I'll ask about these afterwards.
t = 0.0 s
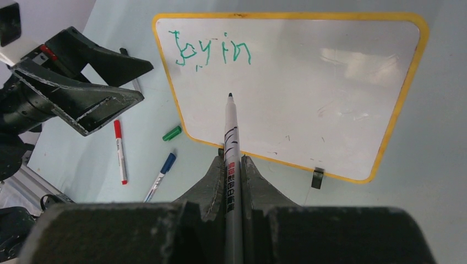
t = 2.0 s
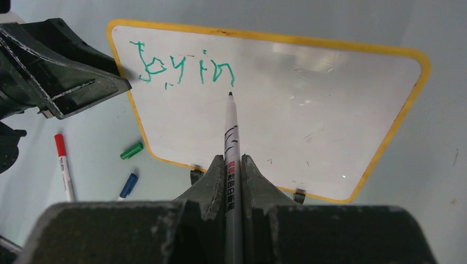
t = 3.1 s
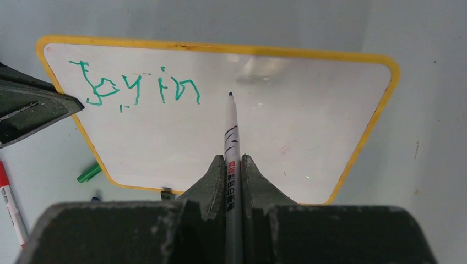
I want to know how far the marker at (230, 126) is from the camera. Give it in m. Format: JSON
{"result_m": 0.16}
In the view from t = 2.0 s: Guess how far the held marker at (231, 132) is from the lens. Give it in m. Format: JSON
{"result_m": 0.15}
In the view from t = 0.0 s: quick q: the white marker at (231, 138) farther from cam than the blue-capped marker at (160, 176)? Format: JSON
{"result": false}
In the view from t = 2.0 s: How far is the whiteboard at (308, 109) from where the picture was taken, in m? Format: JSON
{"result_m": 0.24}
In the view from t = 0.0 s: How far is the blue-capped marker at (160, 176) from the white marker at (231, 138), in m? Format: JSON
{"result_m": 0.34}
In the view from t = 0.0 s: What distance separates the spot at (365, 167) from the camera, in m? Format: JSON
{"result_m": 0.29}
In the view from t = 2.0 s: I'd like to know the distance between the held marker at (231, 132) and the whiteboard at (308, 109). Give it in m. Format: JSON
{"result_m": 0.12}
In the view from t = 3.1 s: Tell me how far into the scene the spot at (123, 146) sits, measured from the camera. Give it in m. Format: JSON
{"result_m": 0.27}
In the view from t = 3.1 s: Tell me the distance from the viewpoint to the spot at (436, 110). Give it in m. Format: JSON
{"result_m": 0.34}
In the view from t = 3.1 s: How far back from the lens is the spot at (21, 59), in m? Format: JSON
{"result_m": 0.38}
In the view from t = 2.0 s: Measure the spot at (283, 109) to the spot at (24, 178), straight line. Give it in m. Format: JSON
{"result_m": 0.49}
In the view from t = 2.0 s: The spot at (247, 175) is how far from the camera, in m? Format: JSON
{"result_m": 0.10}
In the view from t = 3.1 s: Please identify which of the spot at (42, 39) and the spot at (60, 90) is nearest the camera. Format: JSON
{"result": "spot at (42, 39)"}
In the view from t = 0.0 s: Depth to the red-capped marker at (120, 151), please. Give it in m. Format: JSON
{"result_m": 0.50}
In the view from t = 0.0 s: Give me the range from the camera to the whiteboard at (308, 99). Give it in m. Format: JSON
{"result_m": 0.27}
